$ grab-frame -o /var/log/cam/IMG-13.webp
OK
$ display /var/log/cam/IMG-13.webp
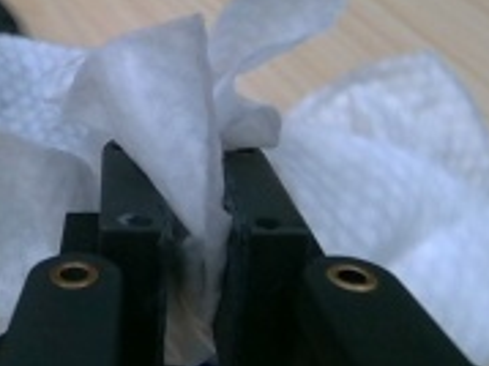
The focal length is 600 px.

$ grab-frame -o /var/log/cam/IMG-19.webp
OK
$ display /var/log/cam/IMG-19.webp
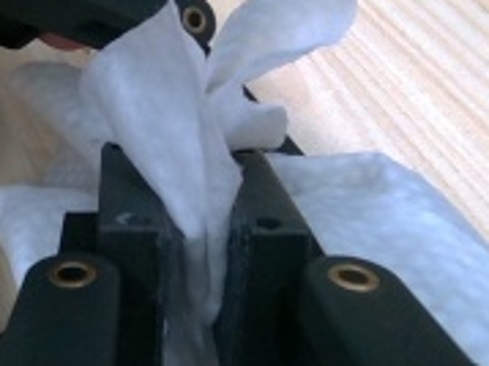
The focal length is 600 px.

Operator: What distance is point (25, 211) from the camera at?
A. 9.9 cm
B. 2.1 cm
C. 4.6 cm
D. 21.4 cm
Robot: A. 9.9 cm
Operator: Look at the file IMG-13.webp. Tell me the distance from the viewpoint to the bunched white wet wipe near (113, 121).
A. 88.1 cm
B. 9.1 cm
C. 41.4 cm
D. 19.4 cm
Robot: B. 9.1 cm
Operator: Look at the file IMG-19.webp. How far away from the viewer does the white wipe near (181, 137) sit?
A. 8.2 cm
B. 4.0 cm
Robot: A. 8.2 cm
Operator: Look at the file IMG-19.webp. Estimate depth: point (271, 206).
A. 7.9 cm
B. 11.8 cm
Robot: A. 7.9 cm
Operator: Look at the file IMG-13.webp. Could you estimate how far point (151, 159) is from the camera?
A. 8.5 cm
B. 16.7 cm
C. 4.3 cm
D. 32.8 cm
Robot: A. 8.5 cm
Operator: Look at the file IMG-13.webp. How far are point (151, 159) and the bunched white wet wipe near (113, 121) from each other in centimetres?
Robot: 1.1 cm
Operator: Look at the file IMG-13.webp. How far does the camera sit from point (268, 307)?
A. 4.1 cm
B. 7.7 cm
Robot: B. 7.7 cm
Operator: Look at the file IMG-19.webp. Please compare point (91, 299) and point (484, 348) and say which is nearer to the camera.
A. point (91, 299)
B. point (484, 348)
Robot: A. point (91, 299)
